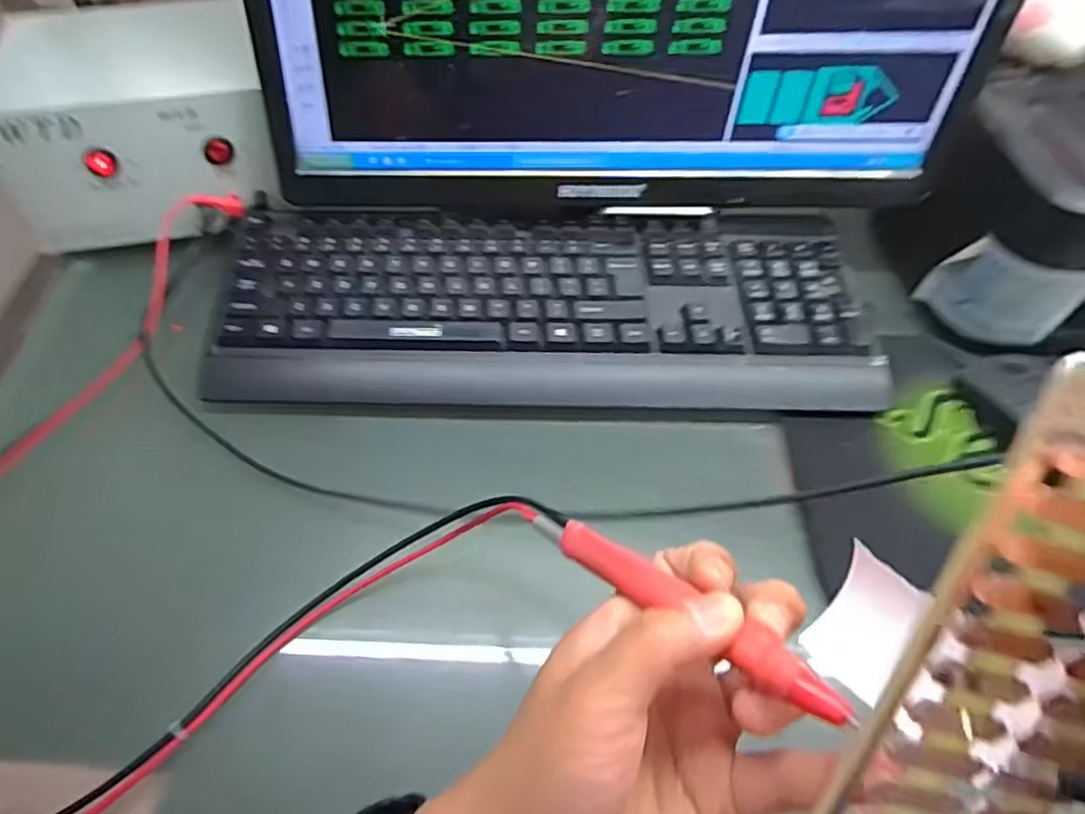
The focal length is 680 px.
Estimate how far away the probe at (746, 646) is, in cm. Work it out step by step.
Endpoints: (566, 523), (852, 720)
True size ≈ 11.4 cm
Size in the image = √((852 − 566)² + (720 − 523)²) = 347 px
Depth = focal length × true size / size in the image = 680 × 11.4 / 347 = 22.3 cm
